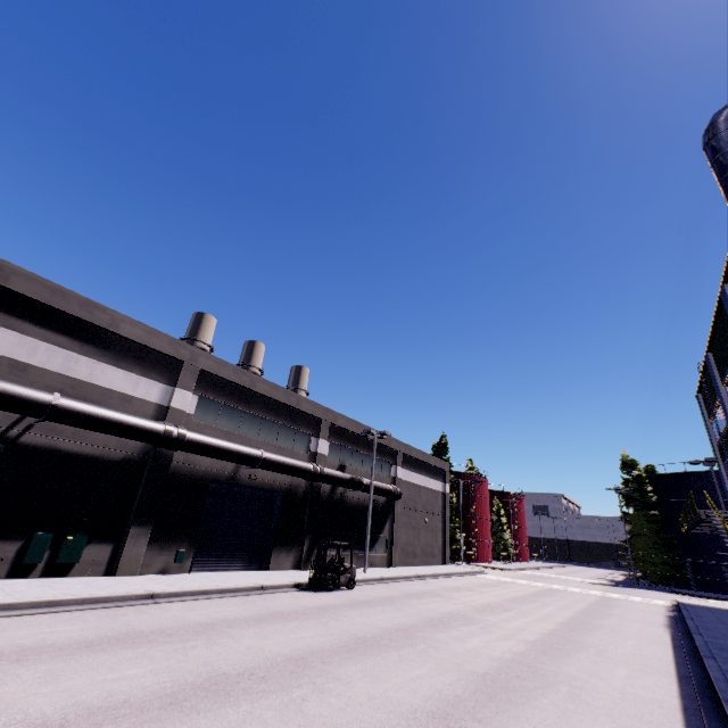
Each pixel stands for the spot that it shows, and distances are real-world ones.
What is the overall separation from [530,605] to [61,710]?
2142 centimetres

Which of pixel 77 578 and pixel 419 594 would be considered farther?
pixel 419 594

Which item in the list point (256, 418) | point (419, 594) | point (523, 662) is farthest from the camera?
point (256, 418)

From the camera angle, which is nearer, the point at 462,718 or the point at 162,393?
the point at 462,718

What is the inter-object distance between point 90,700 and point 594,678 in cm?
1134

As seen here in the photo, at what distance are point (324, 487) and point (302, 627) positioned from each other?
49.3 ft

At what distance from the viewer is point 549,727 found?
6629mm

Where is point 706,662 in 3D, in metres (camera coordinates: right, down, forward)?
(10.18, 8.86, 10.80)

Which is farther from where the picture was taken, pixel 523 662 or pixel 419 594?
pixel 419 594

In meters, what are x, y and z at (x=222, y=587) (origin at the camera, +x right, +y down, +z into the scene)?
(-5.85, 9.24, 15.05)

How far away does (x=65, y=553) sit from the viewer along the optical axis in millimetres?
14086

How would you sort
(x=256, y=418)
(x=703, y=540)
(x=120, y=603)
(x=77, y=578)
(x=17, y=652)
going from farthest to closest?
(x=703, y=540) > (x=256, y=418) > (x=77, y=578) > (x=120, y=603) > (x=17, y=652)

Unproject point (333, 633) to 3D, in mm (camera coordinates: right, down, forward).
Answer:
(-929, 8291, 11219)

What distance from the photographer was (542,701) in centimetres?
772

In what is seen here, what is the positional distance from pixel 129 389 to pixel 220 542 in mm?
9387

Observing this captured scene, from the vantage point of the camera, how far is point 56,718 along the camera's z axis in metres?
5.45

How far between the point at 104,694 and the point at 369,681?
4990 millimetres

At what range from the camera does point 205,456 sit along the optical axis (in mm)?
19547

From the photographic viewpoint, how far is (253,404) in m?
22.7

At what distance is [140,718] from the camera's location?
5.66 m

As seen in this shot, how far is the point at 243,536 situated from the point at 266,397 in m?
8.20

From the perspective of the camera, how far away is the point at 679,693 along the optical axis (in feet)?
29.4

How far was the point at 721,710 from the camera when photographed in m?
7.97
